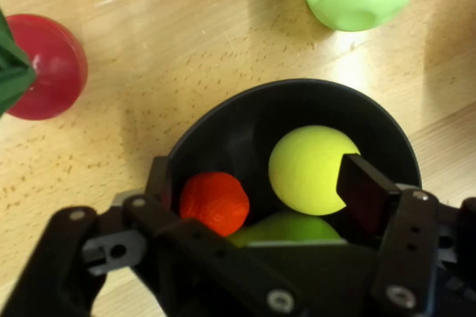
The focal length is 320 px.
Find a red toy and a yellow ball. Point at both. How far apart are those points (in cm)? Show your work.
Red toy: at (214, 199), depth ~ 19.2 cm
Yellow ball: at (306, 155), depth ~ 19.9 cm
Difference in the image plane ~ 6.2 cm
Depth difference = 19.9 - 19.2 = 0.7 cm
Straight-line distance = sqrt(difference in the image plane**2 + depth difference**2) = sqrt(6.2**2 + 0.7**2) = 6.2 cm
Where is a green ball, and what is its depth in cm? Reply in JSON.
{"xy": [288, 226], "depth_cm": 20.8}
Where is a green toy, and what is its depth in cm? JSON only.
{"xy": [351, 16], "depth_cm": 19.0}
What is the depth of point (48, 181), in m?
0.214
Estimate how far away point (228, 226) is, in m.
0.196
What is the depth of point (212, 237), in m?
0.088
